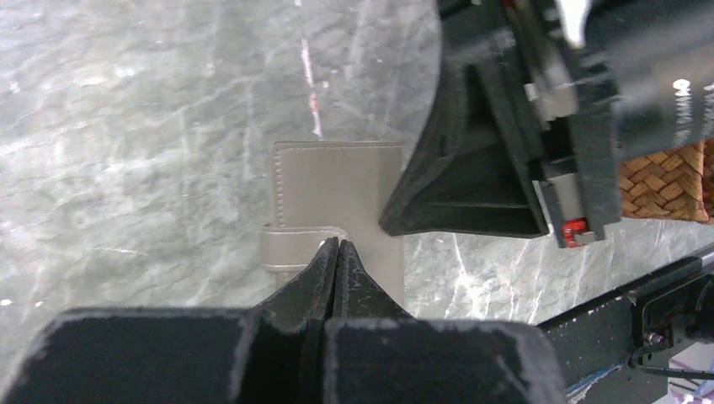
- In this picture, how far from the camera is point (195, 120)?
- 174 mm from the camera.
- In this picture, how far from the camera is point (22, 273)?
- 153 mm from the camera.
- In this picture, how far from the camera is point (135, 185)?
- 166 mm from the camera.
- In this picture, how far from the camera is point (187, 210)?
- 176 mm from the camera.
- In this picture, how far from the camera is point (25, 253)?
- 152 mm from the camera.
